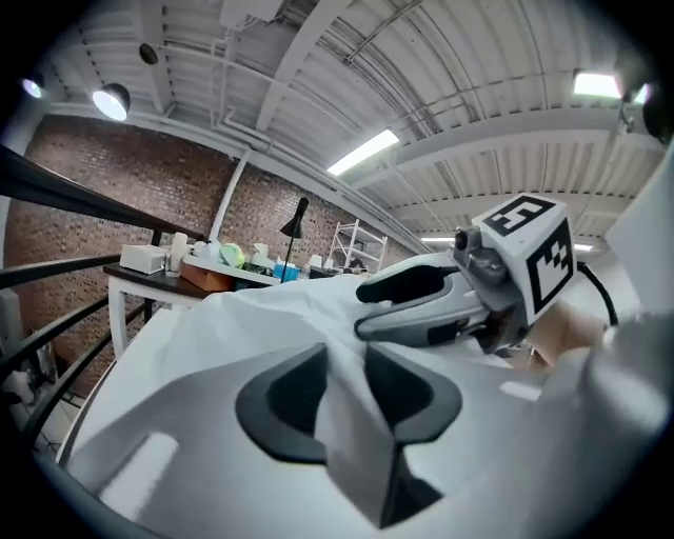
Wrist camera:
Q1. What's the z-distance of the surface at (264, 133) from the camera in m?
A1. ~1.98 m

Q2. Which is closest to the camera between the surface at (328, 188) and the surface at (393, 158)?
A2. The surface at (393, 158)

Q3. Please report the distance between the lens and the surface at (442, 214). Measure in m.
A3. ~3.05 m

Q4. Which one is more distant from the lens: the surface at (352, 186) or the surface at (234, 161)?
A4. The surface at (352, 186)

